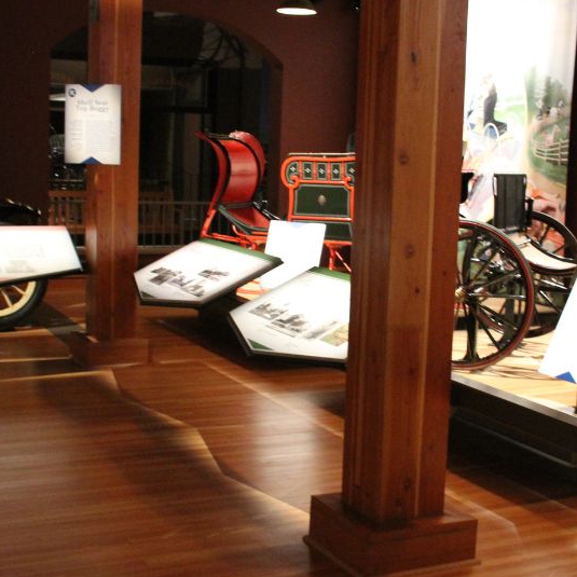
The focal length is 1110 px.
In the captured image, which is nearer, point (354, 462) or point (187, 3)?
point (354, 462)

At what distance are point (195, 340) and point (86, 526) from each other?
3.89 meters

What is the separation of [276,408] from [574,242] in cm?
224

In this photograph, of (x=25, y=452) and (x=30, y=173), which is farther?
(x=30, y=173)

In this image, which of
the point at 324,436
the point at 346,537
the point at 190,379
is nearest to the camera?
the point at 346,537

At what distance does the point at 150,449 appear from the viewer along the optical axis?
4.94m

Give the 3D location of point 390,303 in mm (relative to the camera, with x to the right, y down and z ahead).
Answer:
(326, 48, 3507)

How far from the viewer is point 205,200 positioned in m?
16.8

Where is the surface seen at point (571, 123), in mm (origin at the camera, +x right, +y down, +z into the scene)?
(2446, -1429, 9515)

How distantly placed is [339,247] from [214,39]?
317 inches

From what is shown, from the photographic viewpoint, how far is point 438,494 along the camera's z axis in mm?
3700

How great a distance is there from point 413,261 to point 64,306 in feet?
20.1

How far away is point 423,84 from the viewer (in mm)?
3469

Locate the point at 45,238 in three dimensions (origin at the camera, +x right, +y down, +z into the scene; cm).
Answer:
(-158, -32, 727)

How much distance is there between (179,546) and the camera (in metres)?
3.80

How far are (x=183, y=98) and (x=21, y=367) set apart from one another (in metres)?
10.4

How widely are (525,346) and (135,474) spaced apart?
2663 mm

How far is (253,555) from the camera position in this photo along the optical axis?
3721 mm

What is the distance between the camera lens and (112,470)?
15.2ft

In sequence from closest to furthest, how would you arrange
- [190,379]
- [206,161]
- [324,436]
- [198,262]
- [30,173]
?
1. [324,436]
2. [190,379]
3. [198,262]
4. [30,173]
5. [206,161]

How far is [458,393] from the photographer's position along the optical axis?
5.43 meters

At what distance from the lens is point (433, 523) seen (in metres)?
3.64

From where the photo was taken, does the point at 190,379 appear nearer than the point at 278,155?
Yes
